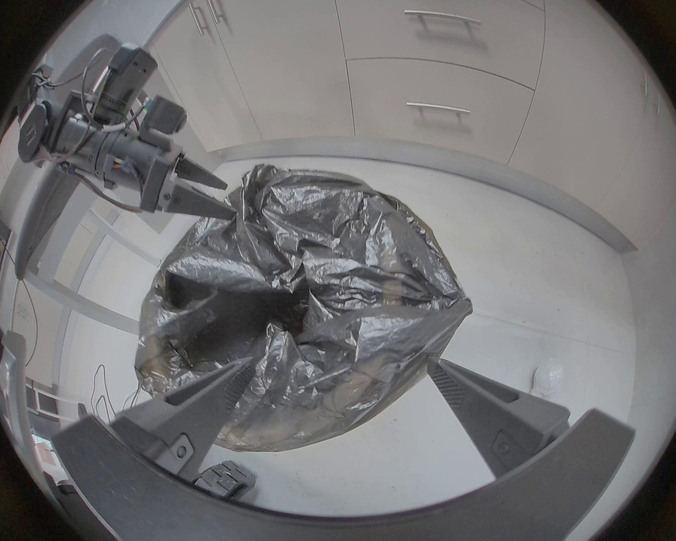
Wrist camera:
| depth to the spot at pixel <427, 167> | 0.53 m |
| the spot at pixel <425, 174> / the spot at pixel <242, 161> distance | 0.84 m |
| the spot at pixel <425, 174>-the spot at pixel <483, 322> closer to camera | The spot at pixel <483, 322> |
| the spot at pixel <483, 322> ↔ the spot at pixel <244, 251> distance | 0.42 m |
| the spot at pixel <205, 149> distance from lens | 0.70 m |
| far object the spot at pixel <424, 395> vs the spot at pixel <242, 161> | The spot at pixel <242, 161> |
| the spot at pixel <244, 251> z distance from camera | 0.13 m |
| est. distance the spot at pixel <424, 395> to the spot at pixel <427, 167> | 0.64 m |
